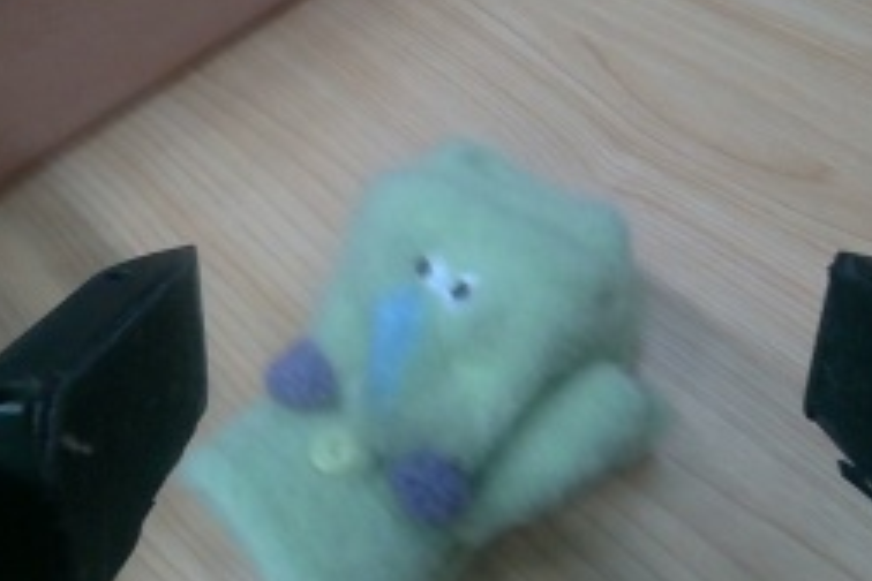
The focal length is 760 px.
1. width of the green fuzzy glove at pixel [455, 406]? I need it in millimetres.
About 73mm.
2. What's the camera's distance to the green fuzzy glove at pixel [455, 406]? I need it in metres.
About 0.159m.
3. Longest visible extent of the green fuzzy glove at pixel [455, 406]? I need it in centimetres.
About 10.7cm.
